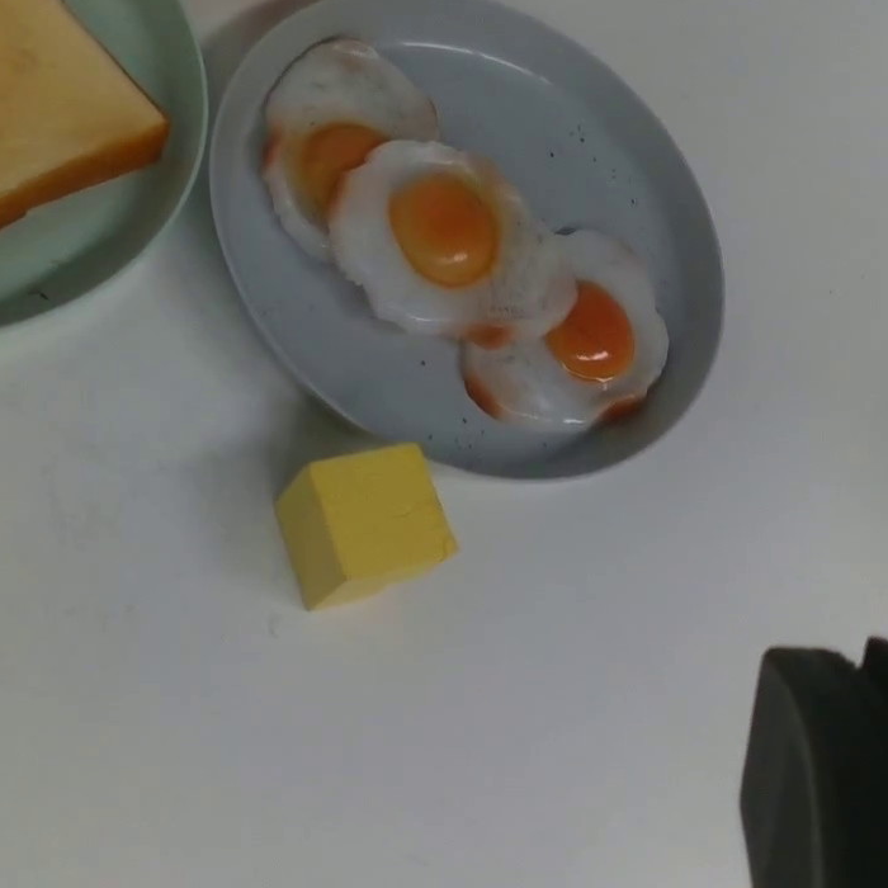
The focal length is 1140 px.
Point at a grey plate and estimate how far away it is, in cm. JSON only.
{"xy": [541, 109], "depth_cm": 43.1}
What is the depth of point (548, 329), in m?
0.383
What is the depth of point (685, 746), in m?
0.362
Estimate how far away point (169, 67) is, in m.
0.365
